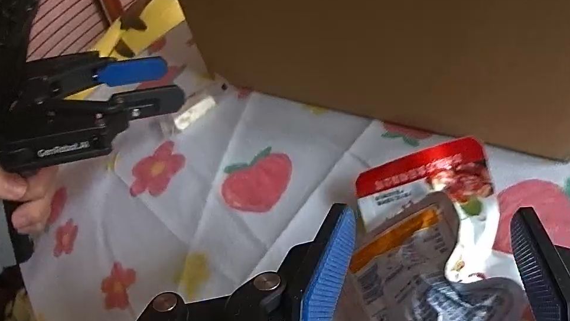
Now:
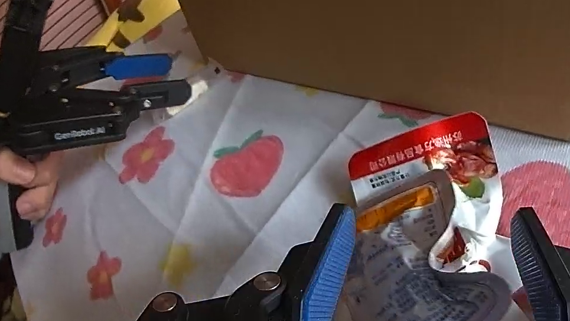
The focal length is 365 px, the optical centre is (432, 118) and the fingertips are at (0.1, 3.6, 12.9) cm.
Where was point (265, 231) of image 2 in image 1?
[276, 245]
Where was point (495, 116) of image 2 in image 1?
[491, 136]
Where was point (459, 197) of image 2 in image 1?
[461, 215]
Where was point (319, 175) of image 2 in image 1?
[327, 192]
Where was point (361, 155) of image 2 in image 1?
[367, 175]
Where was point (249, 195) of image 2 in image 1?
[260, 210]
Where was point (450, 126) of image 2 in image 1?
[450, 150]
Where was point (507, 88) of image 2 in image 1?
[502, 110]
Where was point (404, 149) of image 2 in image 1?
[407, 170]
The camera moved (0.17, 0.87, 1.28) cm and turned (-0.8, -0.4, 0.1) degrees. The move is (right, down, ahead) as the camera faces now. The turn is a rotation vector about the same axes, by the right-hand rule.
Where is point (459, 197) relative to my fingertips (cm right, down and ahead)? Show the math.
Same point in image 1: (461, 215)
Lens distortion: too large to triangulate
Depth ≈ 14.0 cm
Right of the camera = (x - centre x) * depth / focal length = (459 - 432) * 14.0 / 365 = 1.0 cm
Down from the camera = (y - centre y) * depth / focal length = (197 - 118) * 14.0 / 365 = 3.0 cm
Offset = (right, down, depth) - fingertips = (1.0, 3.0, 14.0) - (0.1, 3.6, 12.9) = (0.9, -0.6, 1.1) cm
Between the fingers? maybe
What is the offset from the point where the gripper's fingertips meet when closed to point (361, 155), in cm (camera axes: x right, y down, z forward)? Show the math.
Same point in image 1: (367, 175)
Lens distortion: small
Without the rotation = (367, 175) rotated by (0.8, 0.4, -0.1) degrees = (370, 170)
Disparity in y = 170 - 155 = 15 px
Pixels from centre = 170 - 118 = 52 px
Depth = (focal length * move down - pixels from centre * move ahead) / disparity = (365 * 0.87 - 52 * 1.28) / 15 = (317.55 - 66.56) / 15 = 250.99 / 15 = 16.7 cm
Right of the camera = (x - centre x) * depth / focal length = (361 - 432) * 16.7 / 365 = -3.2 cm
Down from the camera = (y - centre y) * depth / focal length = (155 - 118) * 16.7 / 365 = 1.7 cm
Offset = (right, down, depth) - fingertips = (-3.2, 1.7, 16.7) - (0.1, 3.6, 12.9) = (-3.3, -1.9, 3.8) cm
Between the fingers? no
